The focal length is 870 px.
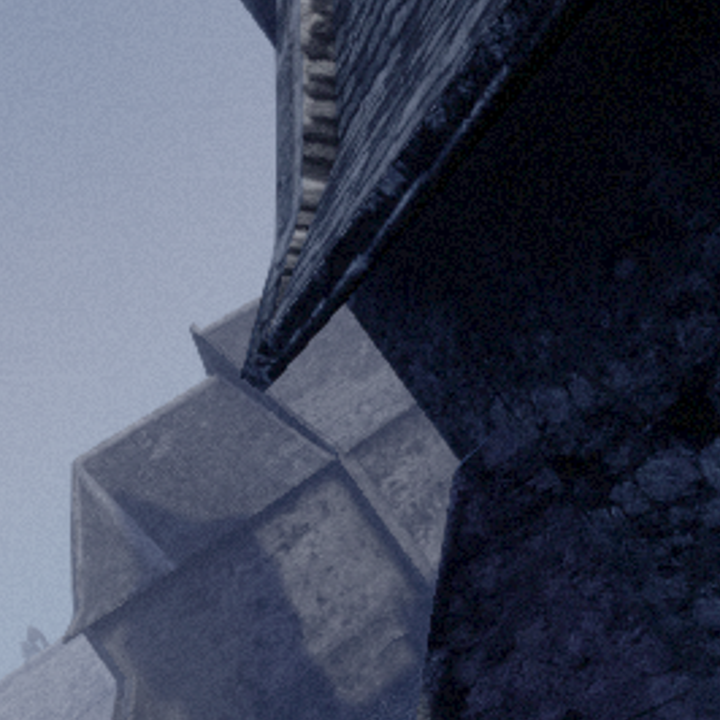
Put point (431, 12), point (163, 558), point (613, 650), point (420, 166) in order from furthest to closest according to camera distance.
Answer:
point (163, 558), point (613, 650), point (431, 12), point (420, 166)

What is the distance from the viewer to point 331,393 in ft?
92.7

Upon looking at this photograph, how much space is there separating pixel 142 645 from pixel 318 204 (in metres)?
22.7

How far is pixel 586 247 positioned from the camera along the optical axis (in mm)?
3246

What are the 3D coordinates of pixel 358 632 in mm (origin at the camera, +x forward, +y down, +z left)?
(25250, 8210, 99)

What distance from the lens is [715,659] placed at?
3745mm

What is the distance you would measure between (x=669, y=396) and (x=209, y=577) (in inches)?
884

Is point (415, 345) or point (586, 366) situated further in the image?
point (415, 345)

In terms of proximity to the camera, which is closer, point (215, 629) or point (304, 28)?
point (304, 28)

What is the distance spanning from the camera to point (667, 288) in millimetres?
3067

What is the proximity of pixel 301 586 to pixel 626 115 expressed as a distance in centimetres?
2357

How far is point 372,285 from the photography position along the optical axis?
4351 millimetres

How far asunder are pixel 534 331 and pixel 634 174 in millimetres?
856

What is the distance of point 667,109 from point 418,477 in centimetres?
2480

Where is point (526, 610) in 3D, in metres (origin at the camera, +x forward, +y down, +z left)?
(4.08, 1.20, -0.78)

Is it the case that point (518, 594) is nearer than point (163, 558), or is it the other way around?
point (518, 594)

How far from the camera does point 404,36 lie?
3.69m

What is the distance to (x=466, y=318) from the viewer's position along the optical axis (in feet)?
12.9

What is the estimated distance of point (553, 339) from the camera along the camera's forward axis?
359 centimetres

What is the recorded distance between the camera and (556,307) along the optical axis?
137 inches

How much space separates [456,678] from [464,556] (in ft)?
2.01

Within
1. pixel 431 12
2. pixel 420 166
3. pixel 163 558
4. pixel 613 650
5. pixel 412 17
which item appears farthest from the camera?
pixel 163 558

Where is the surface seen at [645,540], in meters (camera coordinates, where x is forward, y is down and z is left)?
(3.73, 0.78, -1.20)
